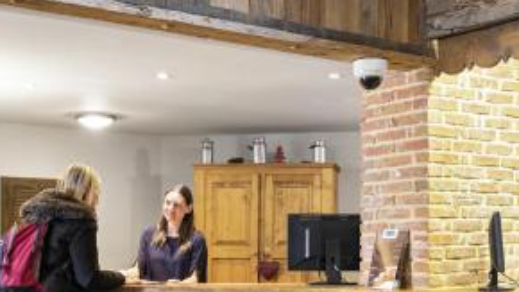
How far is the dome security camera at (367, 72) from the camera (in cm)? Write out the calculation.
Opposite edges: (352, 70), (387, 70)
Physical span ≈ 16.2 cm
Span in pixels = 387 - 352 = 35 px
Focal length ≈ 810 px
Depth = focal length × physical span / span in pixels = 810 × 16.2 / 35 = 374.9 cm
